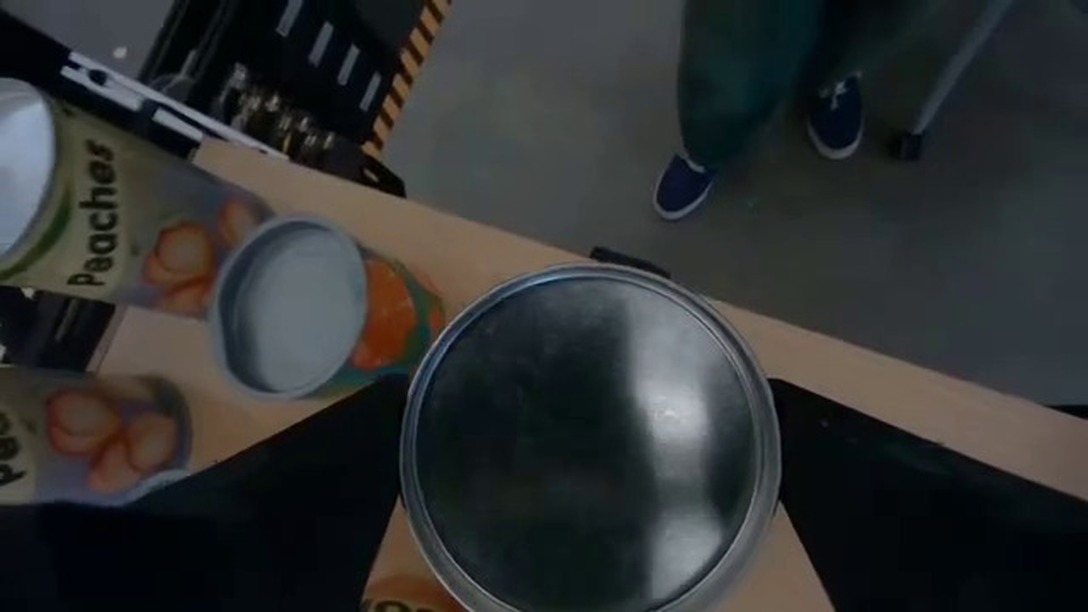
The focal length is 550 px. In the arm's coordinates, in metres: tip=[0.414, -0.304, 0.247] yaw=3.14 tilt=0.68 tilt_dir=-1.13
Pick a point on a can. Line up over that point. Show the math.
Can: pixel (589, 446)
Going straight down, the gripper lands at: (599, 407)
Gap right in the picture ≈ 0.000 m
Gap up in the picture ≈ -0.007 m
Picture right, in the arm's axes = (cos(yaw), sin(yaw)) = (cos(3.14), sin(3.14)) = (-1.000, 0.002)
Picture up, in the arm's axes = (-sin(yaw), cos(yaw)) = (-0.002, -1.000)
Move = gap right × picture right + gap up × picture up = 0.000 × (-1.000, 0.002) + (-0.007) × (-0.002, -1.000) = (0.000, 0.007) m
Goal = tip + move = (0.414, -0.304) + (0.000, 0.007) = (0.414, -0.297) m
Distance to move = √(0.000² + 0.007²) = 0.007 m
Lined up to begin with (within 0.02 m)? 0.007 < 0.02, so yes
